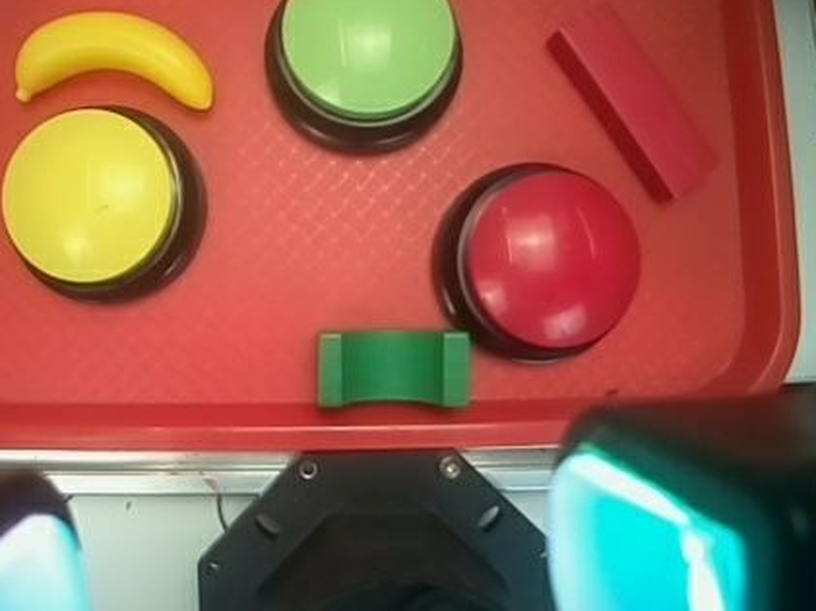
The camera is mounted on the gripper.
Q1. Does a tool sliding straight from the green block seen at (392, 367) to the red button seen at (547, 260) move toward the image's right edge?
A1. yes

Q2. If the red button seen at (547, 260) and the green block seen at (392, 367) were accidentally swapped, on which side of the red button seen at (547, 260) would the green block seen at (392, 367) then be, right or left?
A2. right

